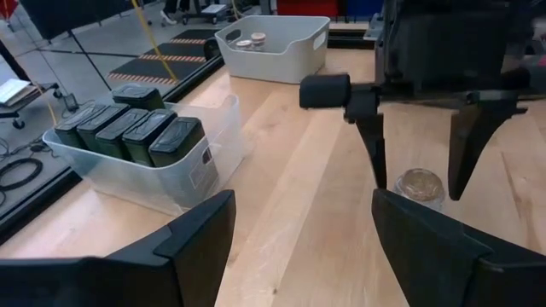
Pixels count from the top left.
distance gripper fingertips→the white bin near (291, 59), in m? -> Close to 0.393 meters.
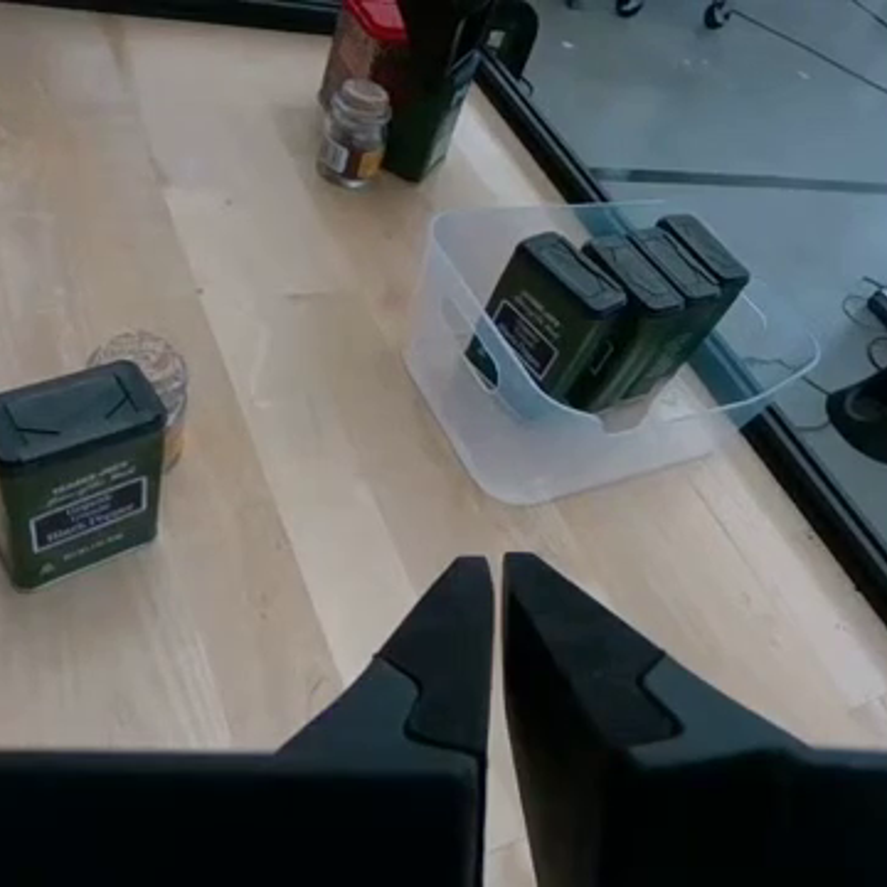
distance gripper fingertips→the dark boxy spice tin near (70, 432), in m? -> Close to 0.196 meters.
